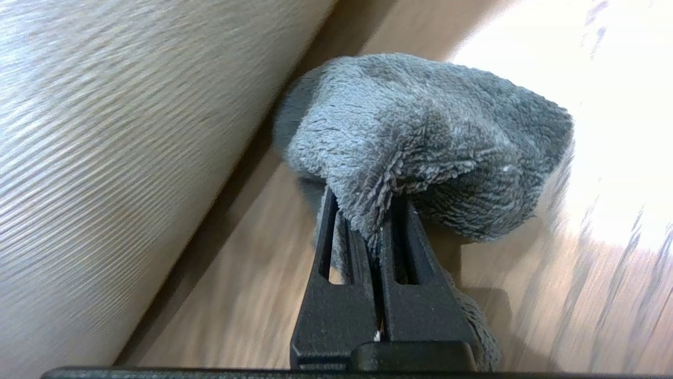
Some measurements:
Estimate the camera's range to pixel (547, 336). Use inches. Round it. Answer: 5 in
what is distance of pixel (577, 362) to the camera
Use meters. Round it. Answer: 0.13 m
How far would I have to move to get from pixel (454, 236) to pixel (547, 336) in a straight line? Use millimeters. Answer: 52 mm
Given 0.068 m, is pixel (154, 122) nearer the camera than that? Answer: no
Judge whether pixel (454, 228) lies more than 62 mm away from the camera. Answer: yes
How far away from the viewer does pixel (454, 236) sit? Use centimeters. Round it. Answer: 16 cm
